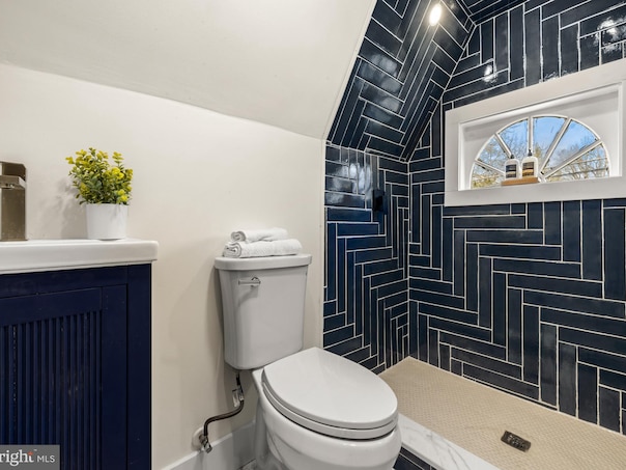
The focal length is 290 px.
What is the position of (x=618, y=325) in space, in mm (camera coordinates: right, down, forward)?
(1524, 450, 1420)

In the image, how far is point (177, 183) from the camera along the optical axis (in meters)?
1.17

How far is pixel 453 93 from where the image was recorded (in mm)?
1997

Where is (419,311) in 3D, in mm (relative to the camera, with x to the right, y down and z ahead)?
(813, 587, 2187)

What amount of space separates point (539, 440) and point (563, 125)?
1702 millimetres

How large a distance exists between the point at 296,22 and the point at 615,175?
1754 millimetres

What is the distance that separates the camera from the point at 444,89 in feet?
6.68

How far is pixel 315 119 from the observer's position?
1.59 m

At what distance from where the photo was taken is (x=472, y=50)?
1.90 meters

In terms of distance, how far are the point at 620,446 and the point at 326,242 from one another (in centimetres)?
172

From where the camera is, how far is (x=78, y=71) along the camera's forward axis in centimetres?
96

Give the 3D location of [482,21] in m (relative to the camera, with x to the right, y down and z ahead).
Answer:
(1.10, -1.38, 1.85)

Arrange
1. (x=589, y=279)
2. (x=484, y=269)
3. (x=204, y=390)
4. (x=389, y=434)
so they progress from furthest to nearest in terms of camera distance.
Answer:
(x=484, y=269)
(x=589, y=279)
(x=204, y=390)
(x=389, y=434)

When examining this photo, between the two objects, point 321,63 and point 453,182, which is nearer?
point 321,63

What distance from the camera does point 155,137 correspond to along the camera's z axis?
1.12 meters

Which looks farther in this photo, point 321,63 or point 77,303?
point 321,63

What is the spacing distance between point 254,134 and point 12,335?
1.11m

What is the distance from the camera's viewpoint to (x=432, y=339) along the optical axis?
2111 mm

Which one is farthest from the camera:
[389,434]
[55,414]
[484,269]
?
[484,269]

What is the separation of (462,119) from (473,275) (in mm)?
1055

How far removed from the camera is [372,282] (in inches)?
77.2

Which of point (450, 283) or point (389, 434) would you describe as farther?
point (450, 283)

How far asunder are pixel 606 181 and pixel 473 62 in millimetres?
1076
